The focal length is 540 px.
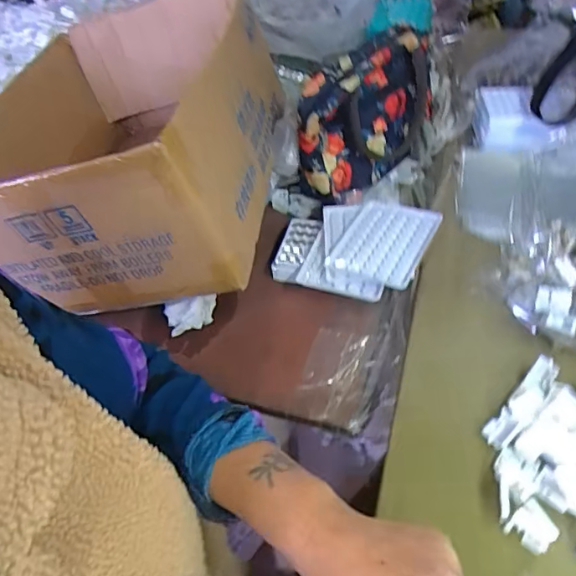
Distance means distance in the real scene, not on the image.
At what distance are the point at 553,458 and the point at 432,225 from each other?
0.301m

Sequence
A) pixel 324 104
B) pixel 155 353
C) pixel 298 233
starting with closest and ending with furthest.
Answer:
pixel 155 353, pixel 324 104, pixel 298 233

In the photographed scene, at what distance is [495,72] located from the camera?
821 millimetres

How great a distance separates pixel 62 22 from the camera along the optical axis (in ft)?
3.137

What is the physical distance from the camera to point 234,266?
1.649 ft

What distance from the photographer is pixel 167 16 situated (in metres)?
0.700

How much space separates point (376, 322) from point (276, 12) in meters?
0.495

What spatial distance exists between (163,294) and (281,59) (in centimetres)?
44.5

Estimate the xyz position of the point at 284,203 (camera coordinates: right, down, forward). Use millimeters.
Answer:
(-5, -116, 731)

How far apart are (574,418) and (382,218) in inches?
12.30

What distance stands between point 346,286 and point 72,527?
1.230ft

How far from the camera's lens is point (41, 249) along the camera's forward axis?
19.49 inches

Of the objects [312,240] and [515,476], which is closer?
[515,476]

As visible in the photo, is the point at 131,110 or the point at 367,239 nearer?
the point at 367,239

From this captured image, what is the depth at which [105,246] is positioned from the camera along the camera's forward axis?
0.489 m

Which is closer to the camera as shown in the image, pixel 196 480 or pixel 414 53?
pixel 196 480

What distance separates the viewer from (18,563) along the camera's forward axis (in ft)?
0.674

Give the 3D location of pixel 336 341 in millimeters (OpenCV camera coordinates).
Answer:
(50, 56, 560)

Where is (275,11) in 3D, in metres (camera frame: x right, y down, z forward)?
(-0.017, -0.395, 0.765)

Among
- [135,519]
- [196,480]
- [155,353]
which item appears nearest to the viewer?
[135,519]

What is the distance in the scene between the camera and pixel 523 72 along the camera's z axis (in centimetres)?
77.1

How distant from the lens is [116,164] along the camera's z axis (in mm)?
420

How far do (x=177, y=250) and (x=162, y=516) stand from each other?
0.243m
